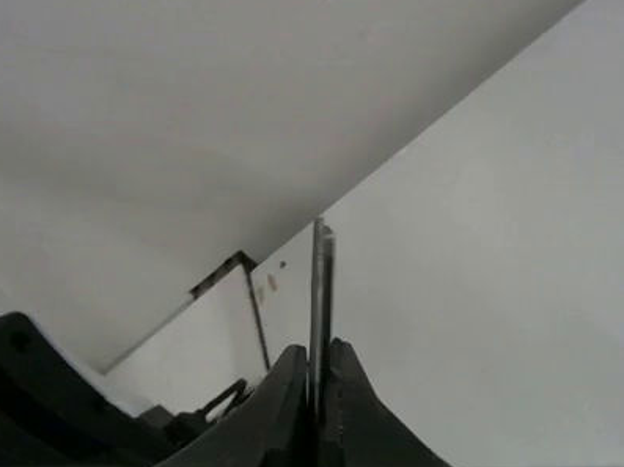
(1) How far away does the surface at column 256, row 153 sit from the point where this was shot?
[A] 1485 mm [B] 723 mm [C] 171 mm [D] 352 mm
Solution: B
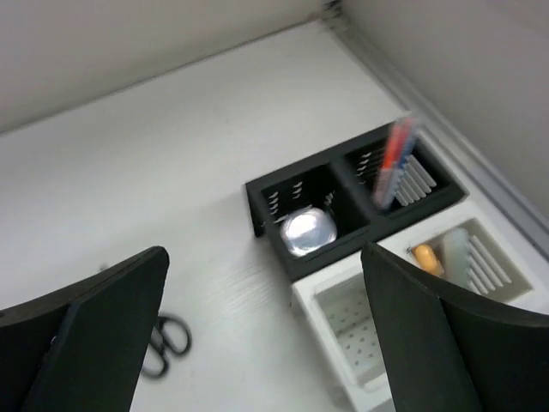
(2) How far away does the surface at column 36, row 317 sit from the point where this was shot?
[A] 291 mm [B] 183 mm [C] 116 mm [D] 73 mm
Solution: D
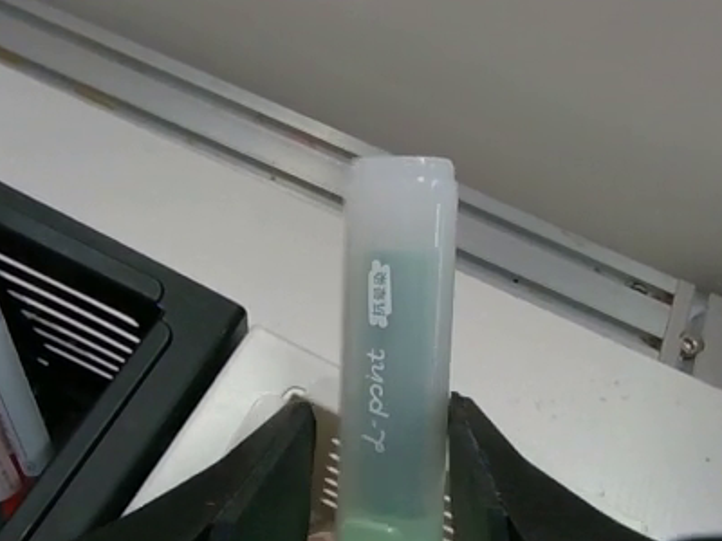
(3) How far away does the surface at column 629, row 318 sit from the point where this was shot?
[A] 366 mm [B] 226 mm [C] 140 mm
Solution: A
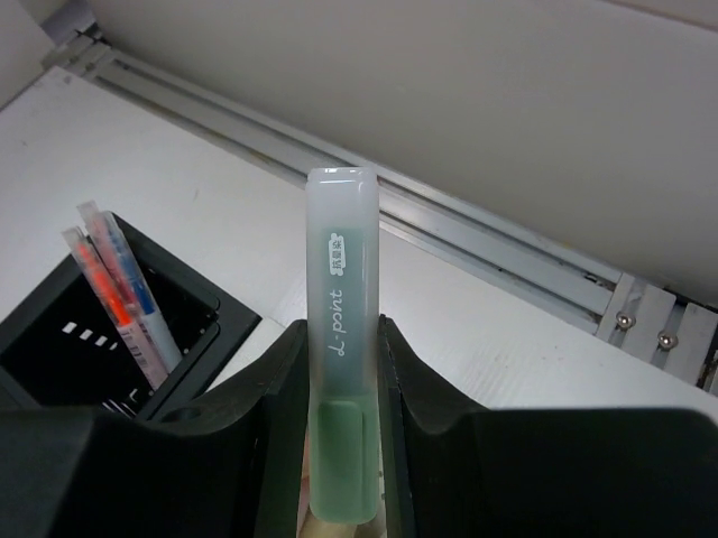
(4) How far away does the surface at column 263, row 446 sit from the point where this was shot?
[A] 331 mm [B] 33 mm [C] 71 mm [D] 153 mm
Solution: C
